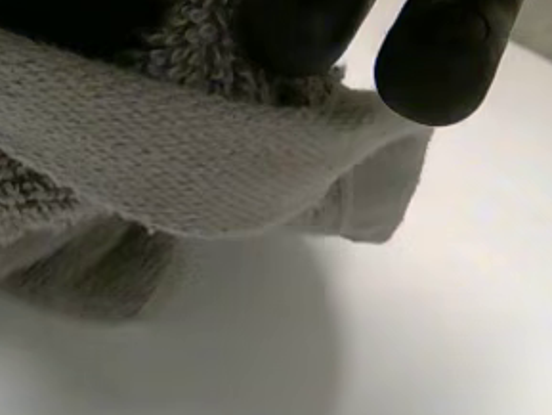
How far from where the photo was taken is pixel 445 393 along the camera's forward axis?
1.052ft

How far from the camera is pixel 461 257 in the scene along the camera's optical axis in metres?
0.39

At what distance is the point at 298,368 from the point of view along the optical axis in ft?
0.96

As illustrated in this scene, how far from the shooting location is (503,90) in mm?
568

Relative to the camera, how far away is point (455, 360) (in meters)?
0.34

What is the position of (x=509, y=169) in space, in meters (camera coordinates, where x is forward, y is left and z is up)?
(0.471, -0.139, 0.024)

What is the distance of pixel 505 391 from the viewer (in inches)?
13.10

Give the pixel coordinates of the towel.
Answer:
[71,136]

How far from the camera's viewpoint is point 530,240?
0.42 m

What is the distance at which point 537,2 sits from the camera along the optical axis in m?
0.65
